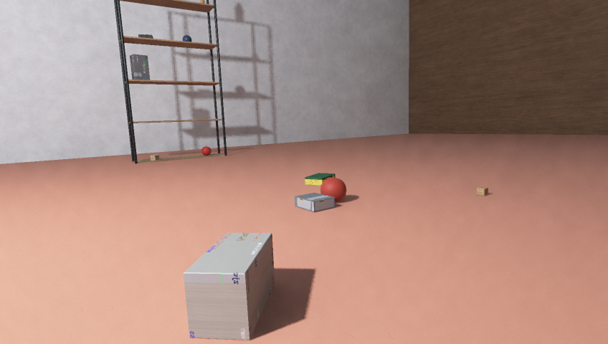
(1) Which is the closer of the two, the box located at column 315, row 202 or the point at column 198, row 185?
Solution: the box located at column 315, row 202
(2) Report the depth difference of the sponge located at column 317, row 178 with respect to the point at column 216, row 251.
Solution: 0.78 m
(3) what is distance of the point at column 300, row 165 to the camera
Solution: 1.76 m
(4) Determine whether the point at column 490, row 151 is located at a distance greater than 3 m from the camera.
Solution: no
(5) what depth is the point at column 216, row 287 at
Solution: 0.35 m
